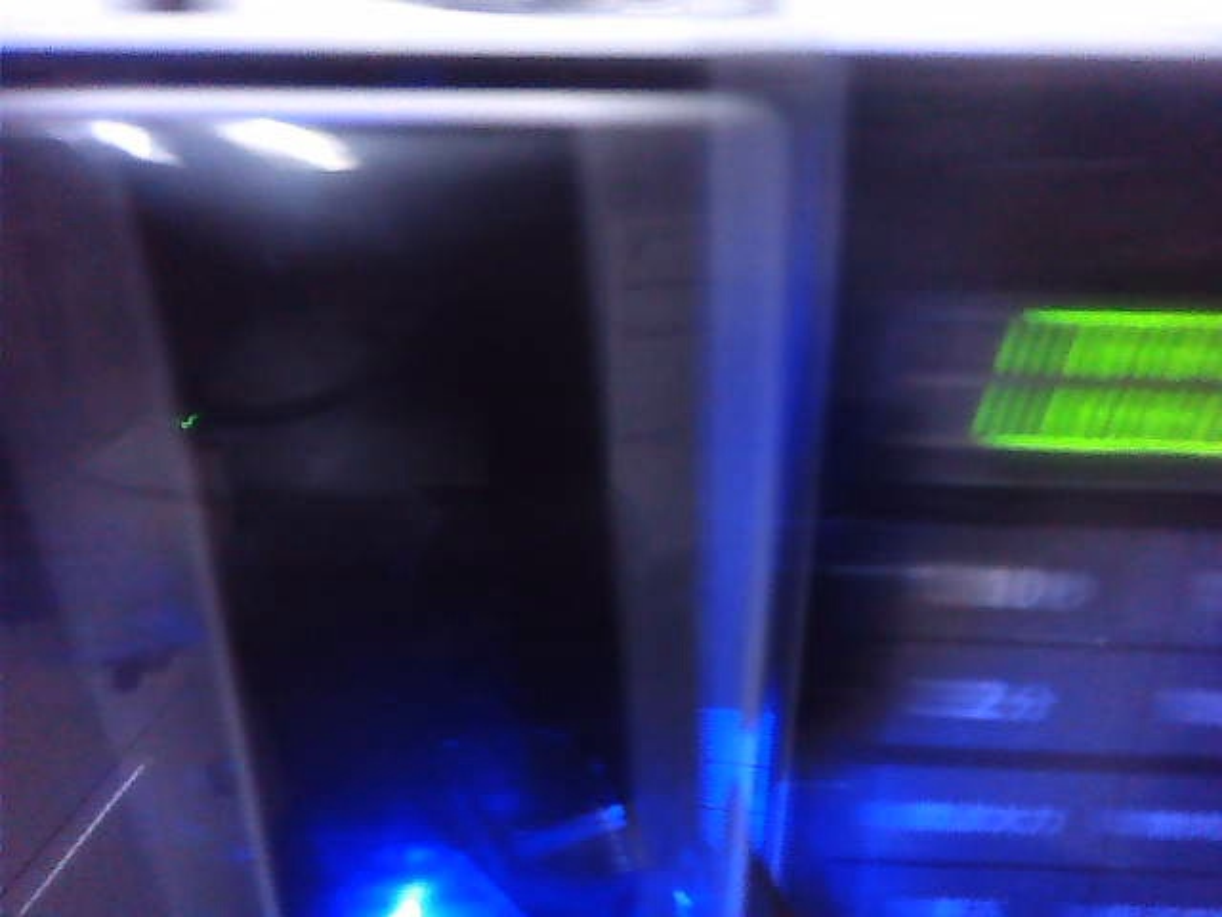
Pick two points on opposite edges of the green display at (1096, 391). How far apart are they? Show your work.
Actual size ≈ 1.4 cm
Endpoints: (1095, 453), (1098, 307)
Size in the image = √((1098 − 1095)² + (453 − 307)²) = 146 px
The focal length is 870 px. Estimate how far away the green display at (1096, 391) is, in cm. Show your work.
Depth = focal length × actual size ÷ size in the image = 870 × 1.4 ÷ 146 = 8.3 cm
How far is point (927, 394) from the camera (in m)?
0.085
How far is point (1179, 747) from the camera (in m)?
0.097
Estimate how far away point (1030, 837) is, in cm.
10.2
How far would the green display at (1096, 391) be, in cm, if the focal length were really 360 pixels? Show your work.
Depth = focal length × actual size ÷ size in the image = 360 × 1.4 ÷ 146 = 3.5 cm
